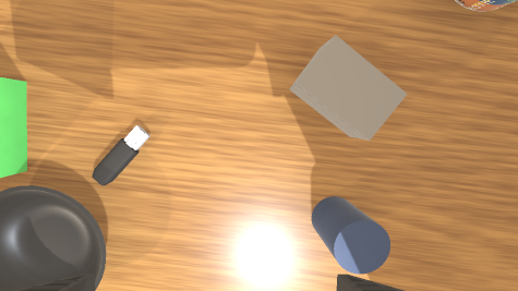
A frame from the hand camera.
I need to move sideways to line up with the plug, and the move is 8 cm to the left.
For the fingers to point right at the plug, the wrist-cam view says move up.
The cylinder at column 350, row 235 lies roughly 11 cm from the fingertips.
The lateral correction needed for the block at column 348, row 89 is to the right.
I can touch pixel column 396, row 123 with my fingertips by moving 13 cm to the right, 6 cm up and 14 cm forward.
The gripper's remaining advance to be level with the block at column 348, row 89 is 10 cm.
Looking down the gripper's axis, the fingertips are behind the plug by 12 cm.
